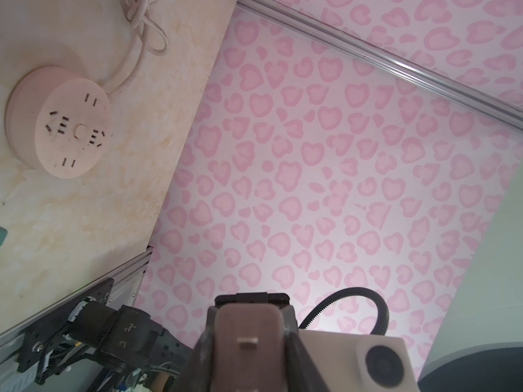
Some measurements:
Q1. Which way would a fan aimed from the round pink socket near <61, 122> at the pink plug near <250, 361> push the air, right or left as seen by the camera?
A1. right

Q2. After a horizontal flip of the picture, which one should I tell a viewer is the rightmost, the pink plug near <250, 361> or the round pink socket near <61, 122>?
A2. the round pink socket

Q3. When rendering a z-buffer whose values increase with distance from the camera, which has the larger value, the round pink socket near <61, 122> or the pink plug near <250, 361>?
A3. the round pink socket

